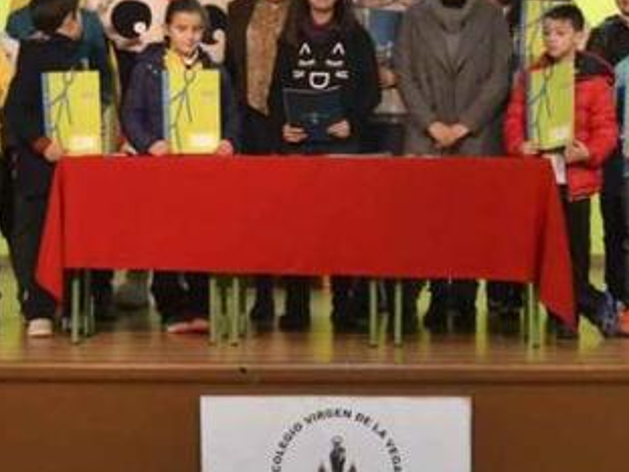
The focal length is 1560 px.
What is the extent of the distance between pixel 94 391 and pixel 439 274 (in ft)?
3.62

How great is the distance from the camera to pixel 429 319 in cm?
538

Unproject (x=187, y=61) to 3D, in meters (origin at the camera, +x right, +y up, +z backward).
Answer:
(-0.43, 0.59, -5.24)

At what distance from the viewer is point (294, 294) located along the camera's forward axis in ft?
18.2

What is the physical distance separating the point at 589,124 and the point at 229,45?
4.34 ft

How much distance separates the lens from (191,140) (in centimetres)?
511

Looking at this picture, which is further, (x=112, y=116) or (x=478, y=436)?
(x=112, y=116)

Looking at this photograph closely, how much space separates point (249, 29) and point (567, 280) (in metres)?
1.53

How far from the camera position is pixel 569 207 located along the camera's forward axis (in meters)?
5.27

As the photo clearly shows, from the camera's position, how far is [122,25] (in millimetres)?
6252

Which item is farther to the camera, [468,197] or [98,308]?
[98,308]

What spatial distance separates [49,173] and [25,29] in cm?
119

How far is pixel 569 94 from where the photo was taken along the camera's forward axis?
5067 mm

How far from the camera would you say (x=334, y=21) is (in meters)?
5.33

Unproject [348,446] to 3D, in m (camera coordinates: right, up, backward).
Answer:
(0.10, -0.60, -4.48)

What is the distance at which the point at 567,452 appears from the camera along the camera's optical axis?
461 centimetres

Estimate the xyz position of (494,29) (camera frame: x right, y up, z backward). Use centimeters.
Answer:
(62, 71, -536)

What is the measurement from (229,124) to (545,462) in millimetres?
1588

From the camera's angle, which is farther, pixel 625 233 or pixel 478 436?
pixel 625 233

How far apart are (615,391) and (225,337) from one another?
1.31 metres

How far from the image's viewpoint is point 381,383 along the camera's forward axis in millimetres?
4566
